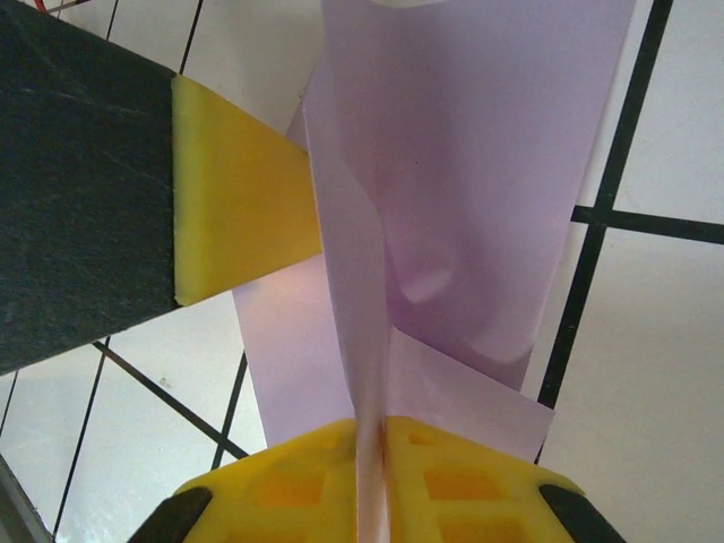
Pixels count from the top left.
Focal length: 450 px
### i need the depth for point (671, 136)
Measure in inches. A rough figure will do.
around 4 in

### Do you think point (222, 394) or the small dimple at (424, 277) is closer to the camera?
the small dimple at (424, 277)

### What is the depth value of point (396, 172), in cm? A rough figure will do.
around 13 cm

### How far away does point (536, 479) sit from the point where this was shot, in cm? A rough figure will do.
around 6 cm

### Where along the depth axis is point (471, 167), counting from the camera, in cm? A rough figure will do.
around 12 cm

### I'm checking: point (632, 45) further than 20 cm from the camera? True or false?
false

